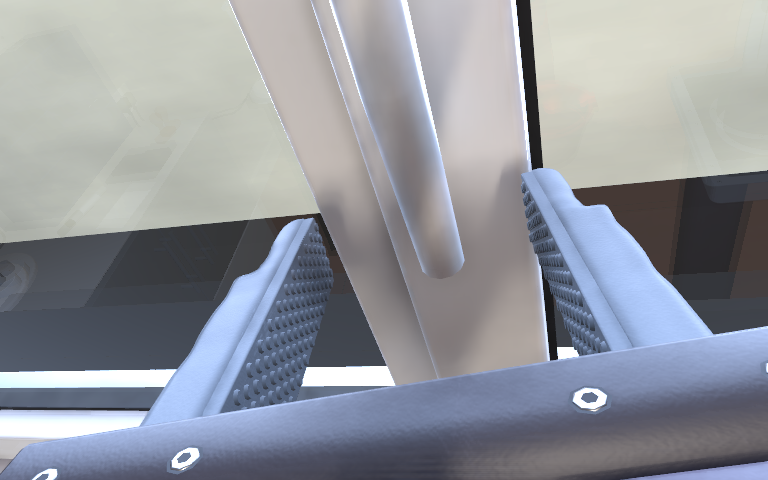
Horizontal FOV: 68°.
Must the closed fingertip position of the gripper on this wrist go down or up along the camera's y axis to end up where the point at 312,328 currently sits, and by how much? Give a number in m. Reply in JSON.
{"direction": "down", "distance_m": 0.028}

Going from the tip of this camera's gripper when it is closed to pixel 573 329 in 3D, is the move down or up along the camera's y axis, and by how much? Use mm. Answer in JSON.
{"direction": "down", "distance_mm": 22}

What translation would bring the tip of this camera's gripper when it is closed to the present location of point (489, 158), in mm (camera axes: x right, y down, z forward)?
(26, -26, 25)

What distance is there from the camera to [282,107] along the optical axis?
0.234 metres

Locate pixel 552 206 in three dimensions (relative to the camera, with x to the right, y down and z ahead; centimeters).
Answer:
(4.3, -0.9, 14.6)

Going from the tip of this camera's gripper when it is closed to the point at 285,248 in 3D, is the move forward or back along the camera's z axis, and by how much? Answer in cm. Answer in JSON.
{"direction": "back", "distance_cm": 2.0}

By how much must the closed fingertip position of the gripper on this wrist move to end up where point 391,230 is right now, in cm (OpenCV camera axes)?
(-0.9, -0.1, 6.0)

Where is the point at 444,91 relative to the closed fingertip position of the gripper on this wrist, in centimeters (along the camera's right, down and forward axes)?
(0.8, -4.7, 0.8)

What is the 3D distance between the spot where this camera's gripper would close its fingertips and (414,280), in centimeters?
8.3

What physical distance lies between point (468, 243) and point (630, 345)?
0.505ft

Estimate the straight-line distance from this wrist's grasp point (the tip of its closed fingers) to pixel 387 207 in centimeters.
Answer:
5.2

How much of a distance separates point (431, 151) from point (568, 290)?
55 mm

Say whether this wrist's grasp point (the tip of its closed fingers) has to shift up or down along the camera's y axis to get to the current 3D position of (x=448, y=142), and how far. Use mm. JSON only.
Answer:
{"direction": "up", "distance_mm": 32}

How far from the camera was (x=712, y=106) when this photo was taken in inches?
78.24

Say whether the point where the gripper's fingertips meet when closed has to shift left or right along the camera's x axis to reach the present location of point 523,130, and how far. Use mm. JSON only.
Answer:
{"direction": "right", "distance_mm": 37}

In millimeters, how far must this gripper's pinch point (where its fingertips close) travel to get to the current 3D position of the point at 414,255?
68

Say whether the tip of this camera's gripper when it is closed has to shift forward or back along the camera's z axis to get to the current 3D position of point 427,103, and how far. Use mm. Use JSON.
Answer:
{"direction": "back", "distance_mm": 38}

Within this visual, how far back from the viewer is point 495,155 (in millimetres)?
209

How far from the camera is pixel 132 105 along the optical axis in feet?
7.700

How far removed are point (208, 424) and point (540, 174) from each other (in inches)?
4.78
